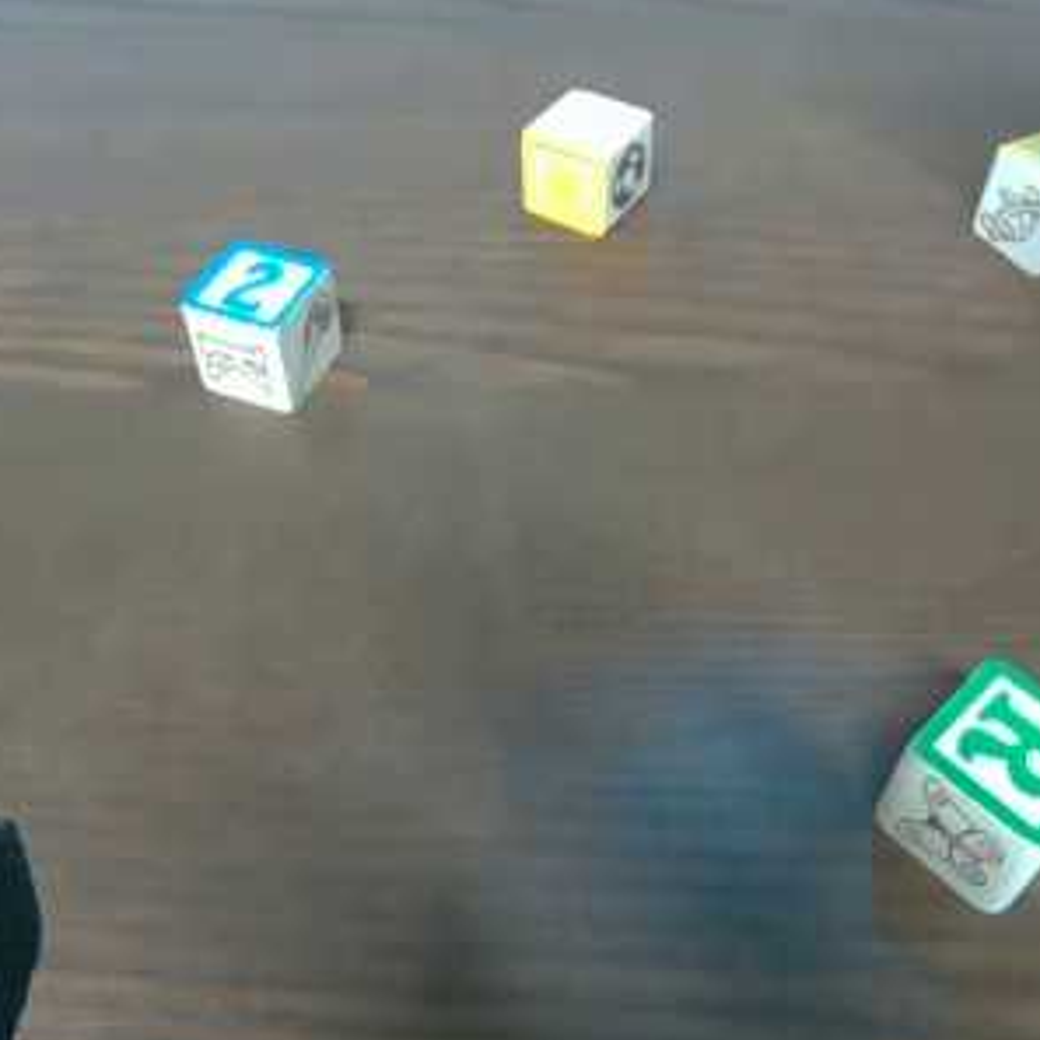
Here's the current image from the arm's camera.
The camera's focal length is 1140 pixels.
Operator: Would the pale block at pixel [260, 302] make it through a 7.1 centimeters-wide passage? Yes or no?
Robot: yes
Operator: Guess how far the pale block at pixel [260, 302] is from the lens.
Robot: The pale block at pixel [260, 302] sits about 287 millimeters away.
